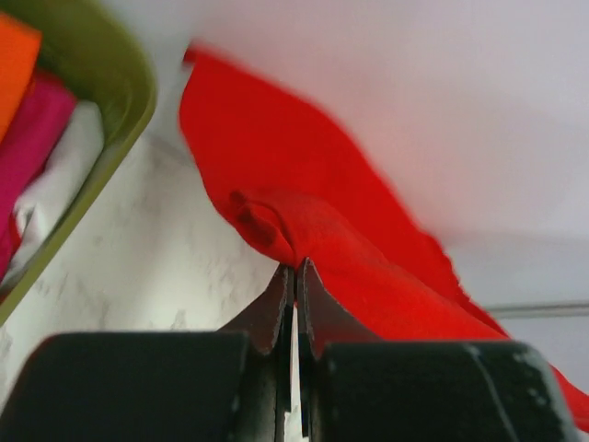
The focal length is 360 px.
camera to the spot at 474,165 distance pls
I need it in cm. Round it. Estimated at 47 cm.
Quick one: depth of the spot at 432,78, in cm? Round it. That's 37 cm.
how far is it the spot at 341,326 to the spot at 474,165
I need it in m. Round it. Straight line: 0.46 m.
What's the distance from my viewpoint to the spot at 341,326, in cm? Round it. Roughly 8 cm from the viewpoint.
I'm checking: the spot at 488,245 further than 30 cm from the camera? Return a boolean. true
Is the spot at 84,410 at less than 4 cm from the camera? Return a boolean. true
